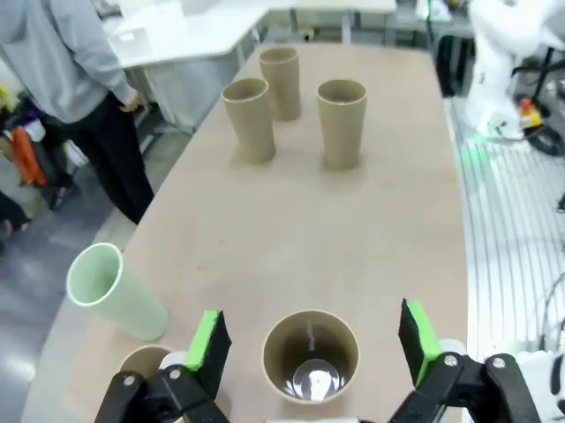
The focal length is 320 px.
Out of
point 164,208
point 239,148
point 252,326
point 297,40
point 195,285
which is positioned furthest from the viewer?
point 297,40

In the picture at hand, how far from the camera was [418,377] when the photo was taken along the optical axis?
0.304 feet

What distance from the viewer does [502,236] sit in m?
0.621

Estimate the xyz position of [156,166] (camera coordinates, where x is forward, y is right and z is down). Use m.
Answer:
(2.118, -0.896, -0.367)

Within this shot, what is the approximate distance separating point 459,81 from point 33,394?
11.395 ft

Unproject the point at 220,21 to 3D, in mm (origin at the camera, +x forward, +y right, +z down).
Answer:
(1368, -318, -981)

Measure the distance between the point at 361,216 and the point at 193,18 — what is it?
5.286ft

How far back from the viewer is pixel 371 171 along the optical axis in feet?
1.970

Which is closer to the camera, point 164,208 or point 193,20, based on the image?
point 164,208

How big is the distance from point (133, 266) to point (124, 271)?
0.207 meters

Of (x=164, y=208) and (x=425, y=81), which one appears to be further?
(x=425, y=81)

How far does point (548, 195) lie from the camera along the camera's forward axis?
2.192 ft

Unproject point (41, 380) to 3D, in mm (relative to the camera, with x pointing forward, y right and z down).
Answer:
(1188, -1284, 861)

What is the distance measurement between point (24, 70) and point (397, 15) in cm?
196.2

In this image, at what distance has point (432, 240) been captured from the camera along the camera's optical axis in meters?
0.489

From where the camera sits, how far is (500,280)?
22.05 inches

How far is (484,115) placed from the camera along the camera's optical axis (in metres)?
0.788

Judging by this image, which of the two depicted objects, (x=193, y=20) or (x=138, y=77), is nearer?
(x=193, y=20)

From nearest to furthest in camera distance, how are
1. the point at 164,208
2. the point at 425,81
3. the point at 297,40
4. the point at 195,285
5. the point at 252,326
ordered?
the point at 252,326 → the point at 195,285 → the point at 164,208 → the point at 425,81 → the point at 297,40

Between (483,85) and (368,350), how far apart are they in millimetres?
791

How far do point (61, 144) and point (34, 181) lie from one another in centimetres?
33.4

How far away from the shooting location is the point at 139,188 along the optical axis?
4.479 feet

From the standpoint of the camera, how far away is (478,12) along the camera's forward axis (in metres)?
0.636
